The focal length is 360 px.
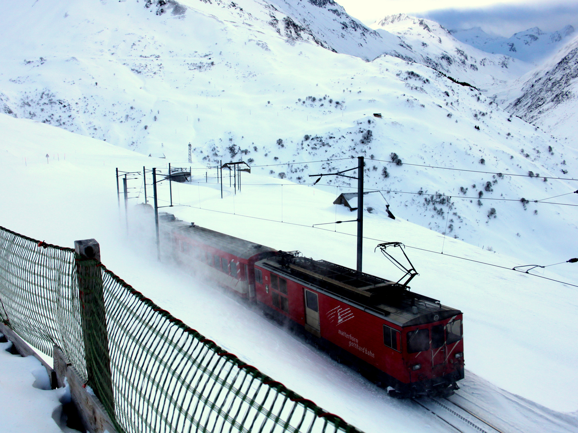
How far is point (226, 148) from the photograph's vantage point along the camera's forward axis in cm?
6168

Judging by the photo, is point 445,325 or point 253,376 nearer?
point 253,376

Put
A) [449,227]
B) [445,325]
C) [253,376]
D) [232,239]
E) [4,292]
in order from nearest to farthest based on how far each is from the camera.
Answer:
[253,376] < [4,292] < [445,325] < [232,239] < [449,227]

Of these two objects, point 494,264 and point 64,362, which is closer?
point 64,362

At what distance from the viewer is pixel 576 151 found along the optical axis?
71.4m

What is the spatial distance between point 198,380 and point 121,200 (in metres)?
38.6

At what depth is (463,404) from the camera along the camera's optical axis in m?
10.2

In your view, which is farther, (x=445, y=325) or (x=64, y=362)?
(x=445, y=325)

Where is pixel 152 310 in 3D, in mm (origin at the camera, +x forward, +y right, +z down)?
(3284, -1221, 842)

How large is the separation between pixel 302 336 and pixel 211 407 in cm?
1105

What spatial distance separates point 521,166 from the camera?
55.1m

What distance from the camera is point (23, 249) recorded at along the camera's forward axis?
15.7 feet

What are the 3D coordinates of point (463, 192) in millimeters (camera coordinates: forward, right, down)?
(48250, 23215, -3185)

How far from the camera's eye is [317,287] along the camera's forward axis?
11.8m

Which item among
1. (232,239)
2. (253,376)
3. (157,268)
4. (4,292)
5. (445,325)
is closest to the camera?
(253,376)

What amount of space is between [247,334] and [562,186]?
59483 millimetres

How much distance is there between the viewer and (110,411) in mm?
3409

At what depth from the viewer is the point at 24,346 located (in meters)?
4.99

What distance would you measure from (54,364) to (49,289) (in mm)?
1008

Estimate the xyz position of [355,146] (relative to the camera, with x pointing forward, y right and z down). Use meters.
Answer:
(56.21, 10.23, -10.83)

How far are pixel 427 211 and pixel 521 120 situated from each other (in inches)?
1928

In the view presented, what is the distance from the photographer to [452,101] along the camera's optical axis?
7222cm

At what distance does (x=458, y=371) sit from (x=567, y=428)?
3.15m
